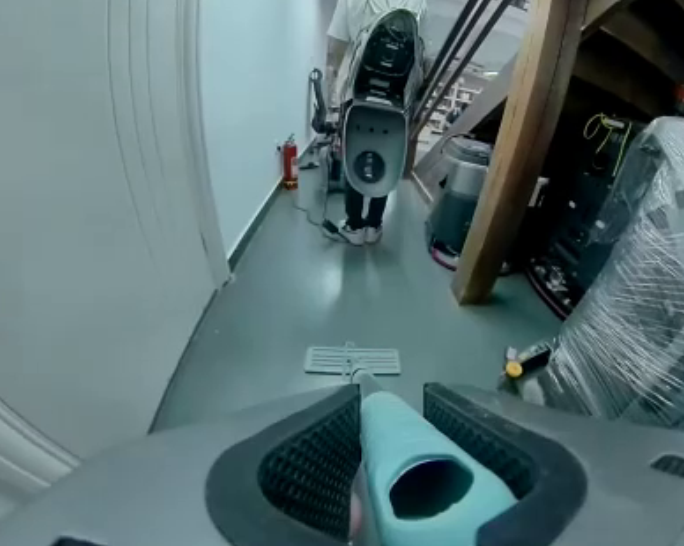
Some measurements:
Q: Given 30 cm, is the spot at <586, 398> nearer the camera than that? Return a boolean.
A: false
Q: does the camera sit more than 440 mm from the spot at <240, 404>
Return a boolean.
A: true
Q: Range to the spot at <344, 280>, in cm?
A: 165.0
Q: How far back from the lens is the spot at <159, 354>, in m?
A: 0.988
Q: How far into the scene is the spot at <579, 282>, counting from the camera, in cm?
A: 122.3
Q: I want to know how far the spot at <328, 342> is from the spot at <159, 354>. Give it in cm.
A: 73.5
